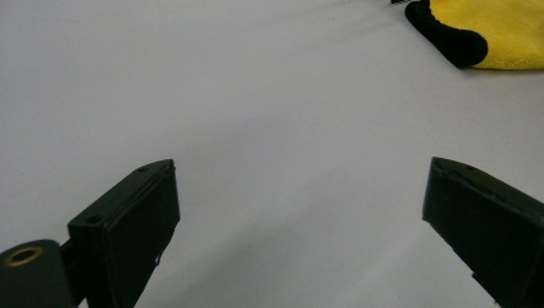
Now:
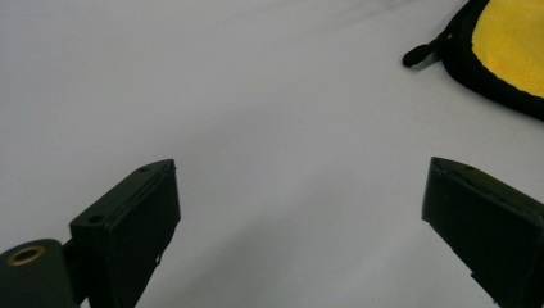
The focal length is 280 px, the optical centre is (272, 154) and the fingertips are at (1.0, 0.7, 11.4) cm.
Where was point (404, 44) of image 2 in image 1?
[417, 53]
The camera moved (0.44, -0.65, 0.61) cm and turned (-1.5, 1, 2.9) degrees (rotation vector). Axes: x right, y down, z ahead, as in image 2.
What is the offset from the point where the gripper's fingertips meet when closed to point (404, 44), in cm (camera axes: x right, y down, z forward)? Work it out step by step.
Same point in image 1: (417, 53)
Lens distortion: small
With the camera's turn undone = (417, 53) rotated by (1.5, -1, -2.9) degrees = (407, 38)
Shift in y = 38 - 44 = -6 px, too small to triangulate
Depth by eye ≈ 25.9 cm
Right of the camera ≈ 12.4 cm
Down from the camera ≈ -10.3 cm
From the fingertips = (right, down, depth) - fingertips = (12.4, -10.3, 25.9) - (1.0, 0.7, 11.4) = (11.4, -11.0, 14.5) cm
Is that point where the fingertips would close? no
